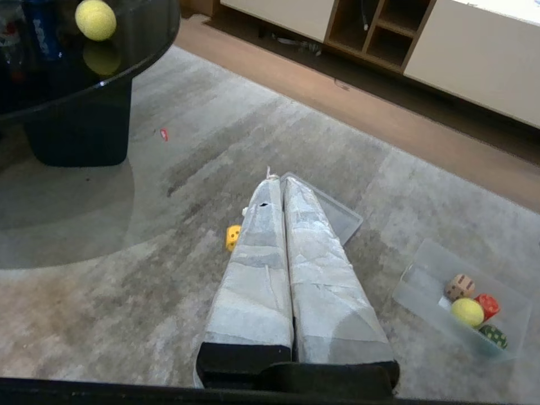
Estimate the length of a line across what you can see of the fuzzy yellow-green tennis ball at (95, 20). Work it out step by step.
Actual span: about 6.4 cm
Endpoints: (76, 20), (116, 20)
Span in the image = 116 - 76 = 40 px
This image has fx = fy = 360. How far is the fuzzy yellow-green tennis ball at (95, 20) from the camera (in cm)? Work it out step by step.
Distance = focal length * actual span / span in the image = 360 * 6.4 / 40 = 57.6 cm
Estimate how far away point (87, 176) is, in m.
1.00
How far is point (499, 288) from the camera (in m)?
0.84
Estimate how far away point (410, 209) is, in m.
1.08
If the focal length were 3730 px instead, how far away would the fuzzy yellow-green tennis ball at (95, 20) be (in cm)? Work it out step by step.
Distance = focal length * actual span / span in the image = 3730 * 6.4 / 40 = 596.8 cm
